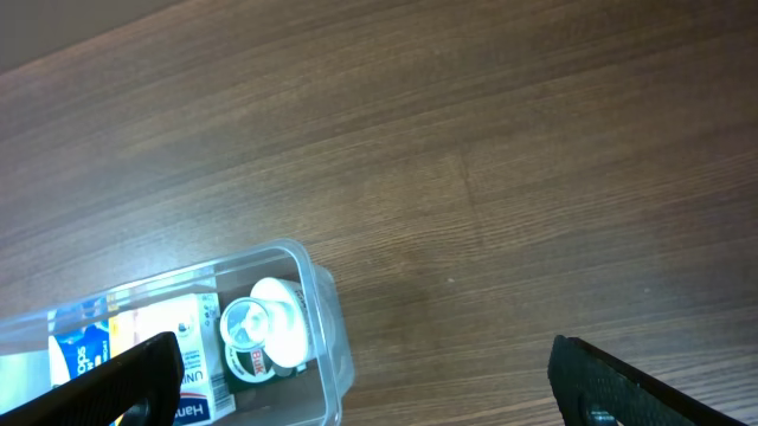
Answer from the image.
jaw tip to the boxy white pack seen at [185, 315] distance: 28.4 centimetres
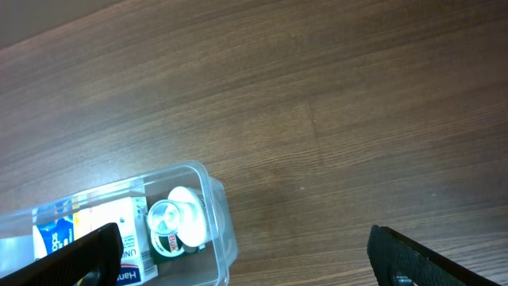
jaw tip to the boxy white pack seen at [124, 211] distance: 28.5 centimetres
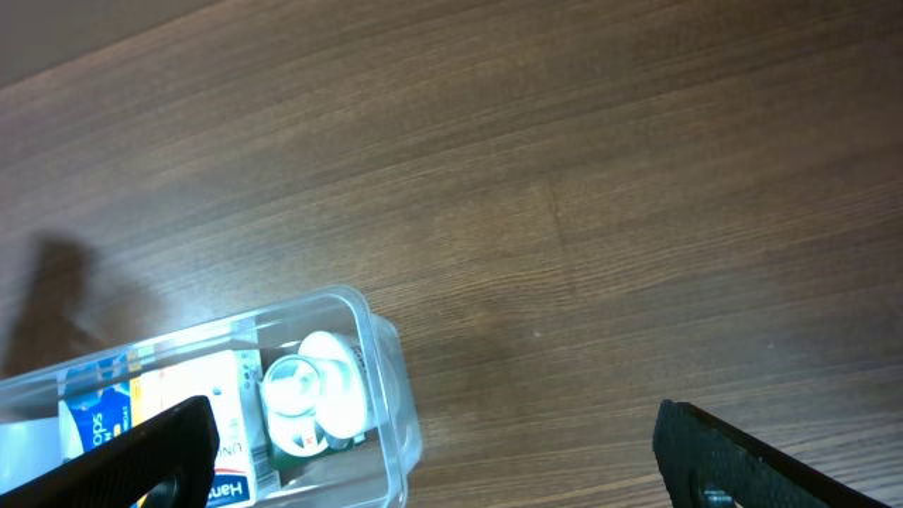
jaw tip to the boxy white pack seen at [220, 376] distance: 28.5 centimetres
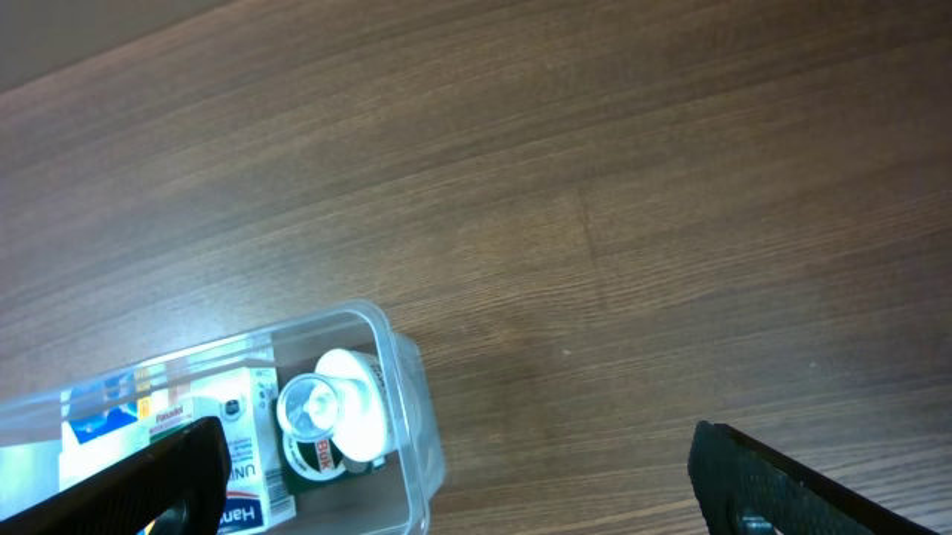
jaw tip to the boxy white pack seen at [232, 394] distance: 28.5 centimetres
